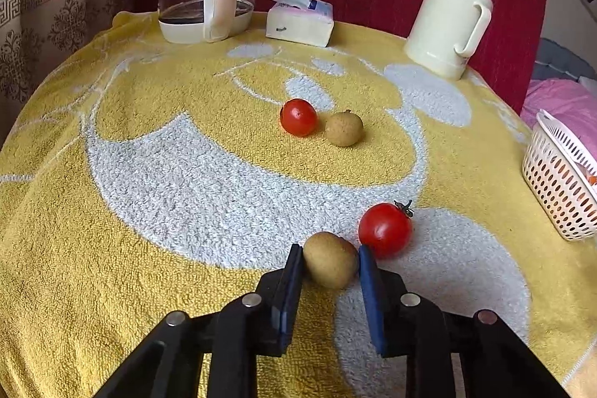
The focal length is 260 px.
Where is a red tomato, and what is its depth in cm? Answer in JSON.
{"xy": [385, 230], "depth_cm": 12.6}
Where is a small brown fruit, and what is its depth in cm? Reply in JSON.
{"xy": [331, 265], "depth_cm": 10.8}
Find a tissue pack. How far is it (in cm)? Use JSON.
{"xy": [300, 21], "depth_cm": 30.0}
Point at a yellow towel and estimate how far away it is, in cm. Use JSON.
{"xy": [125, 244], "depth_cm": 10.3}
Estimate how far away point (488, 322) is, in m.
0.060
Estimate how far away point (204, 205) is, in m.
0.134
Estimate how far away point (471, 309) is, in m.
0.127
